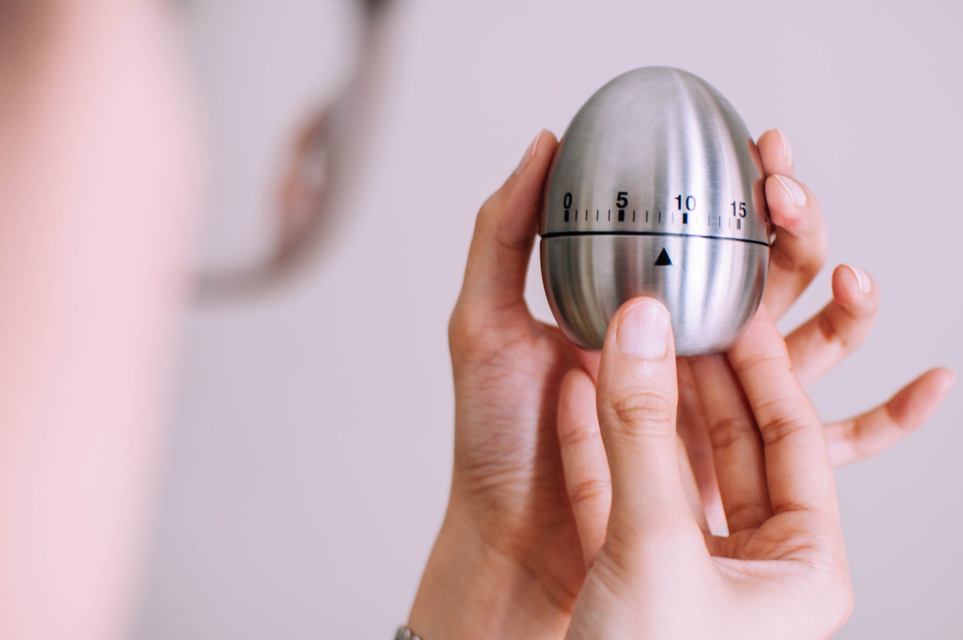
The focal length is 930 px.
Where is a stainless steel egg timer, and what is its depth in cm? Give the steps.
Location: (656, 211)
Edge pixels: (653, 66), (679, 353)
Size in the image = sqrt((679 - 653)^2 + (353 - 66)^2) = 288 px
Actual size ≈ 7.5 cm
Distance from the camera = focal length * actual size / size in the image = 930 * 7.5 / 288 = 24.2 cm
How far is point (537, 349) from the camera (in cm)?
32.3
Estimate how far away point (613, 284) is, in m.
0.24
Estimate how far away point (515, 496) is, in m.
0.31
